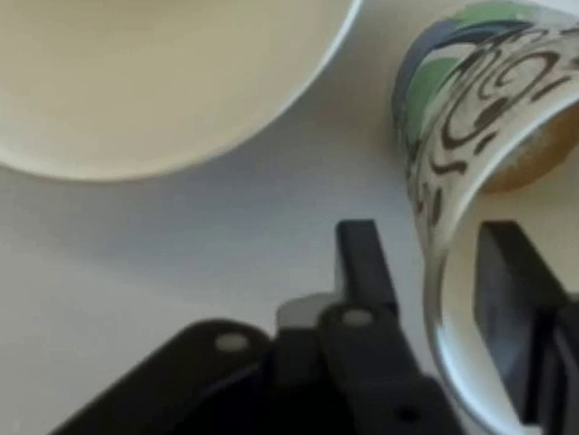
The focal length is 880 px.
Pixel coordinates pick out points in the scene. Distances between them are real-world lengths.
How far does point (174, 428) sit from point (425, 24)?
0.591 feet

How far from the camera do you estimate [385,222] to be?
0.284m

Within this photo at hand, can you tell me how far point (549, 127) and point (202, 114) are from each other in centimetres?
14.2

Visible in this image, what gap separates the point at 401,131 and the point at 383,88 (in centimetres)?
2.7

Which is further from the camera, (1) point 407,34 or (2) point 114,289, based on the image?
(2) point 114,289

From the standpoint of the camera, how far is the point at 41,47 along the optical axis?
182 mm

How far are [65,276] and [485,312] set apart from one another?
0.527 ft

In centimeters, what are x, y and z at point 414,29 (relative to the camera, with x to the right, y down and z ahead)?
(3.7, -5.5, 25.6)

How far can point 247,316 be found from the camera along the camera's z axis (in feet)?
0.976

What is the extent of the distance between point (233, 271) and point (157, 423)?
0.185 meters

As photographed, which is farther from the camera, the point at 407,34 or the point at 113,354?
the point at 113,354

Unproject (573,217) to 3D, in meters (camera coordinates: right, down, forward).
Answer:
(0.080, 0.000, 0.248)

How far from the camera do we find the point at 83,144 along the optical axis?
0.498ft

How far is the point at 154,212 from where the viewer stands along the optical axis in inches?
10.89

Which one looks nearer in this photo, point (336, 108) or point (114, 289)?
point (336, 108)

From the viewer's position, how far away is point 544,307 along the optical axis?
136 millimetres

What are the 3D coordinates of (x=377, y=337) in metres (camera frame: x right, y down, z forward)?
(0.012, 0.017, 0.124)

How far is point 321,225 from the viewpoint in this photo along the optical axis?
0.284 m

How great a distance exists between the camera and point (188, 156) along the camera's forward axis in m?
0.143

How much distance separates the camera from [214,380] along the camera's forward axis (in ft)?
0.369

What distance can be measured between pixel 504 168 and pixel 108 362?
0.147 meters
